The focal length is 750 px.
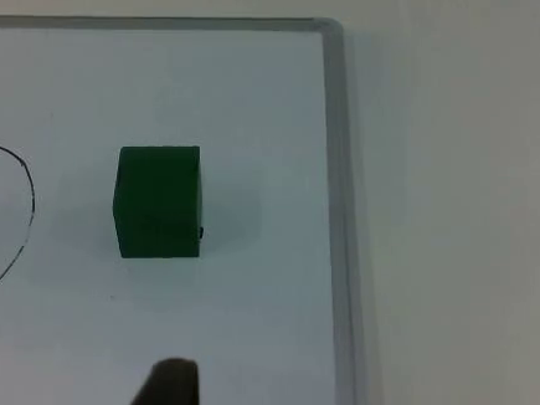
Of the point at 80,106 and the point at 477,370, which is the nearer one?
the point at 477,370

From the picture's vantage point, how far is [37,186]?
509 mm

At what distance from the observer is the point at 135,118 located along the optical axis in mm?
555

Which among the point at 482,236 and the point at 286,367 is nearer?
the point at 286,367

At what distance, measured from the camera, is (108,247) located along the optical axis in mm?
475

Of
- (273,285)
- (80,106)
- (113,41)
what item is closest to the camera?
(273,285)

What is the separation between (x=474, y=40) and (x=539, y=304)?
25.4 cm

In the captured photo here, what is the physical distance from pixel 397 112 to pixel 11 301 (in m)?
0.303

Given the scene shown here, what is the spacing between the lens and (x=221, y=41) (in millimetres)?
616

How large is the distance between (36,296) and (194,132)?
167 mm

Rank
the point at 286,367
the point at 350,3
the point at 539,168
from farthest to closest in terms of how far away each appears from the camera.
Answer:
the point at 350,3, the point at 539,168, the point at 286,367

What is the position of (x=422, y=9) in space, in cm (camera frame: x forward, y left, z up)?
(65.1, -12.8, 16.3)

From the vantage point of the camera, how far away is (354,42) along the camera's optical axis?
622 millimetres

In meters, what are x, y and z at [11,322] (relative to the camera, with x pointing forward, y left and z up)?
(0.439, 0.152, -0.070)

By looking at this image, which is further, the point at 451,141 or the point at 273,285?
the point at 451,141

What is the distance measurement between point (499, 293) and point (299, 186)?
0.467 ft

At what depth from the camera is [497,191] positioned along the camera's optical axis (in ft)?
1.687

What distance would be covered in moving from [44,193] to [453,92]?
0.310 metres

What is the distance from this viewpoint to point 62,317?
0.441 m

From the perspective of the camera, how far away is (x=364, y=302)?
45.4cm

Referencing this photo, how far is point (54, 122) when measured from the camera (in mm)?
552

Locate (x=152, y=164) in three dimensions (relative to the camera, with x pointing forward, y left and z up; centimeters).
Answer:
(45.2, 7.1, 2.3)

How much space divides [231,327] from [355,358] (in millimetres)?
72
